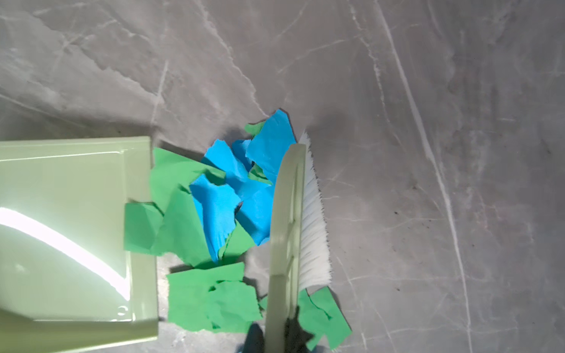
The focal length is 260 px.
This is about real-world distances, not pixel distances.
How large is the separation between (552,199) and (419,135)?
0.136 meters

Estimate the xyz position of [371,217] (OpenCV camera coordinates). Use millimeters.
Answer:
(66, 30, 198)

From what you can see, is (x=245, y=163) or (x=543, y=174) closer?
(x=245, y=163)

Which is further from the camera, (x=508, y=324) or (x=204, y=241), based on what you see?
(x=508, y=324)

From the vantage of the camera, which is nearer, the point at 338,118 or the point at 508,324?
the point at 338,118

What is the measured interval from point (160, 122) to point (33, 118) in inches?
2.90

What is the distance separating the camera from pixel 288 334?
8.1 centimetres

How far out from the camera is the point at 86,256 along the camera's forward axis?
0.535ft

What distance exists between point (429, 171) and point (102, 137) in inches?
9.02

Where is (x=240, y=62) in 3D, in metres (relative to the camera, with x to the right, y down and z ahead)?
(-0.027, -0.068, 0.168)

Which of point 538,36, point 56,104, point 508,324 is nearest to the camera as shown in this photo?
point 56,104

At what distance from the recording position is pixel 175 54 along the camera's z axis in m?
0.160

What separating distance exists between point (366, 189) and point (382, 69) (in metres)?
0.079

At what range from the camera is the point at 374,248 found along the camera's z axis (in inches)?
7.95

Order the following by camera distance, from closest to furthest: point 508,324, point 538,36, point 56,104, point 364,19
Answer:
point 56,104
point 364,19
point 538,36
point 508,324

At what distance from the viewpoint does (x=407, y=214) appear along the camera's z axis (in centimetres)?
20.3

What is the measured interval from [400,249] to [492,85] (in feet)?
0.436

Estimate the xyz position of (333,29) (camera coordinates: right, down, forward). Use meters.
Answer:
(0.033, -0.090, 0.177)

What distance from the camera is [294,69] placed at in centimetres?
17.5

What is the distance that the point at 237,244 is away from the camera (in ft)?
0.592

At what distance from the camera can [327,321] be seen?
0.660 ft

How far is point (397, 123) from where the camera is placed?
193 mm

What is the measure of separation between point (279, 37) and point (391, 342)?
23.8cm
